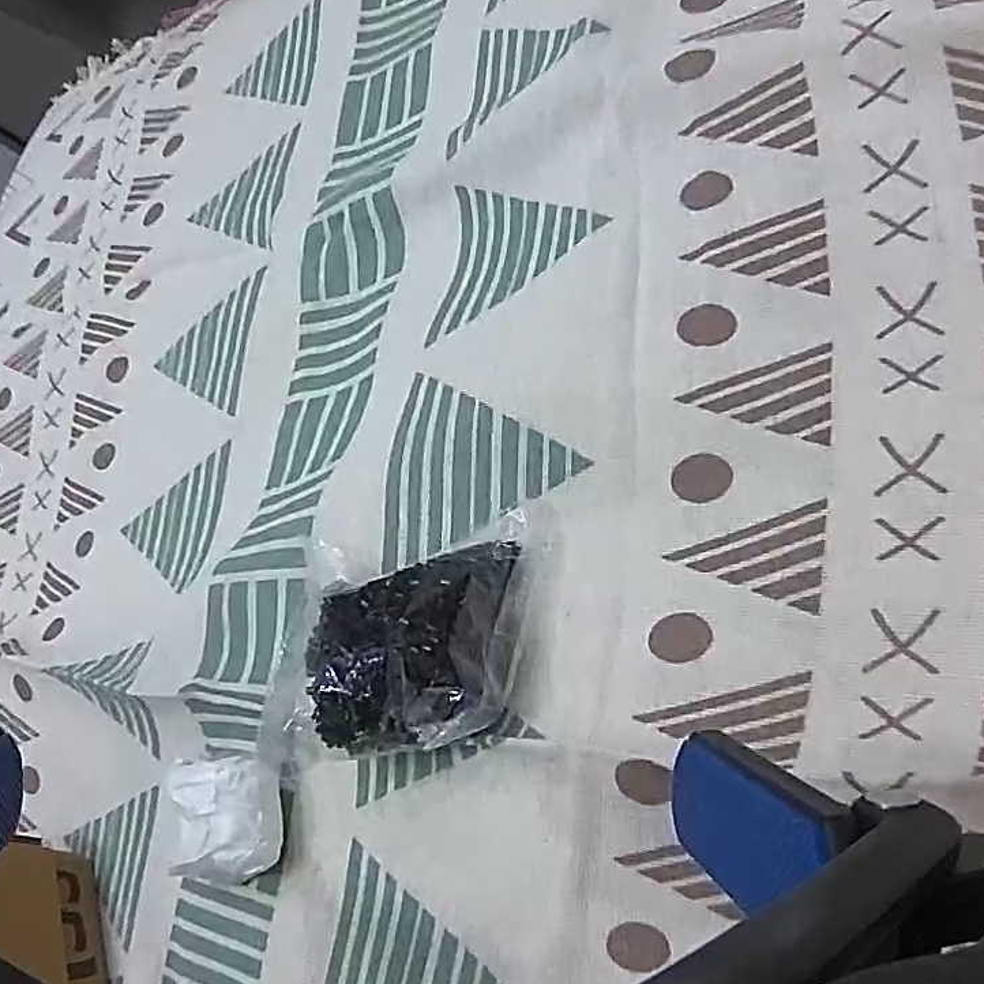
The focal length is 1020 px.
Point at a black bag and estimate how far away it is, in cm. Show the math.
Pixel: (416, 641)
Endpoints: (306, 653), (516, 640)
Size in the image = √((516 - 306)² + (653 - 640)²) = 210 px
Real size ≈ 6.0 cm
Distance = focal length · real size / size in the image = 1020 · 6.0 / 210 = 29.1 cm
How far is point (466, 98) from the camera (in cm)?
38.7
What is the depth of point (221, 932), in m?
0.344
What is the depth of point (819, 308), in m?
0.264
